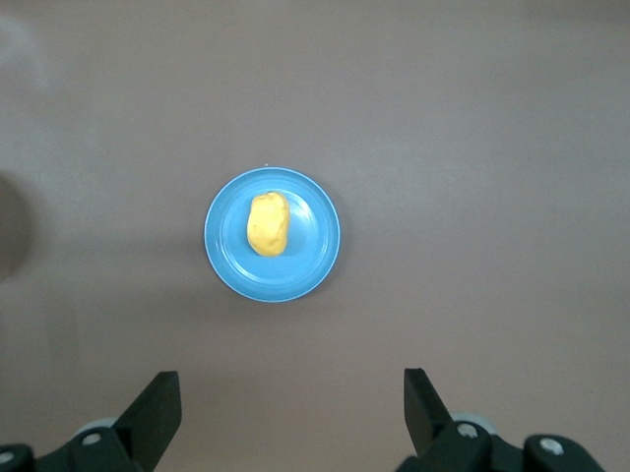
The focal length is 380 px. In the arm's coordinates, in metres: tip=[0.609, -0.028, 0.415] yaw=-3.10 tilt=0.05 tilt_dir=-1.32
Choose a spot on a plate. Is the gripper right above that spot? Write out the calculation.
Plate: pixel (317, 247)
Where the gripper would land: (310, 258)
Gap right in the image ~ 0.011 m
Gap up in the image ~ 0.018 m
Image right, in the arm's axes = (cos(yaw), sin(yaw)) = (cos(-3.10), sin(-3.10)) = (-0.999, -0.042)
Image up, in the arm's axes = (-sin(yaw), cos(yaw)) = (0.042, -0.999)
Move = gap right * image right + gap up * image up = 0.011 * (-0.999, -0.042) + 0.018 * (0.042, -0.999) = (-0.010, -0.018) m
Goal = tip + move = (0.609, -0.028) + (-0.010, -0.018) = (0.599, -0.046) m
Distance to move = sqrt((-0.010)**2 + (-0.018)**2) = 0.021 m
Lined up (within 0.02 m)? 0.021 >= 0.02, so no
